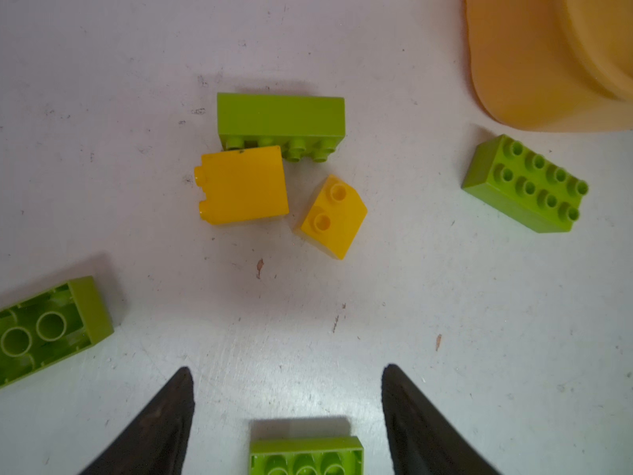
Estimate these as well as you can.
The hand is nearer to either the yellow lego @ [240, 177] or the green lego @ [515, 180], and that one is the yellow lego.
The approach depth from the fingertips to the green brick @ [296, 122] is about 8 centimeters.
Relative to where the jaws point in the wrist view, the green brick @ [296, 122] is 7 centimeters up.
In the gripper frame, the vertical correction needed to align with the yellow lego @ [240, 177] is 5 centimeters up.
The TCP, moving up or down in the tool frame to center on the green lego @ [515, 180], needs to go 4 centimeters up.
